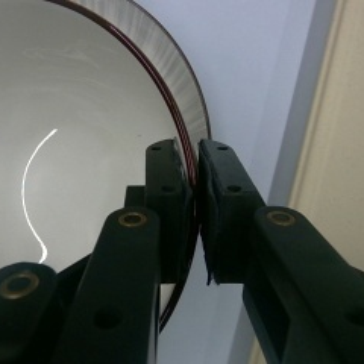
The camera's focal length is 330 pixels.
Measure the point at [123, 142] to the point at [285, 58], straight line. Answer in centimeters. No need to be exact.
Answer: 10cm
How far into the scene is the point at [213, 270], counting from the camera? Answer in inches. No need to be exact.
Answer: 3in
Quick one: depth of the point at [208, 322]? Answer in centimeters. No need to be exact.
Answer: 18cm
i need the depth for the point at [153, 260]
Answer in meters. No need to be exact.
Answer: 0.06m
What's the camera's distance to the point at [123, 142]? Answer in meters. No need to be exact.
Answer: 0.16m
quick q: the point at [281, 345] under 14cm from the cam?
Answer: yep
